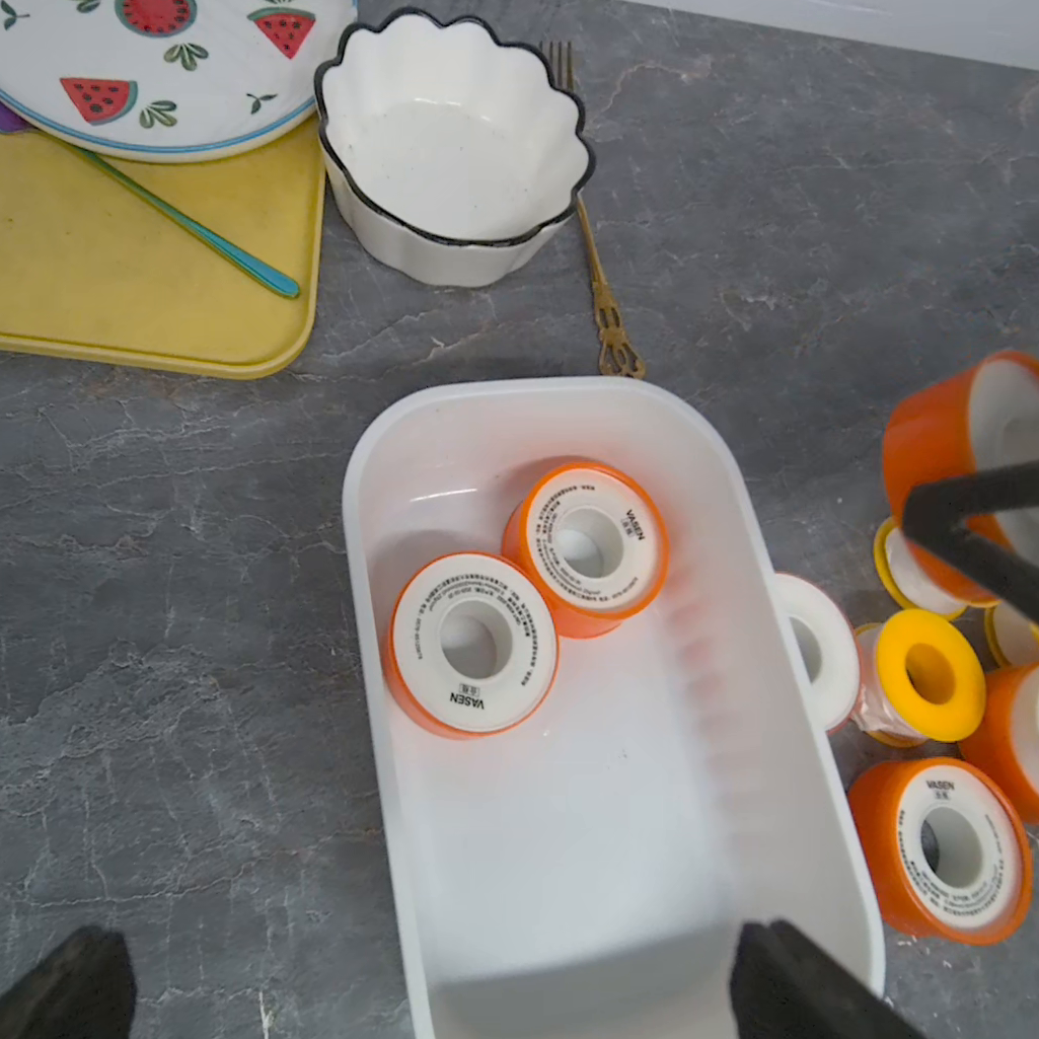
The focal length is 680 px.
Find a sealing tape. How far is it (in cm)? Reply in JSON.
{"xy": [588, 528], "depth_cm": 31.1}
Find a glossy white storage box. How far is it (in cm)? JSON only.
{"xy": [594, 836], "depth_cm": 28.6}
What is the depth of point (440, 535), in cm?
31.3
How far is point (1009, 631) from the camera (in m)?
0.348
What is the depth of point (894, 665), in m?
0.314
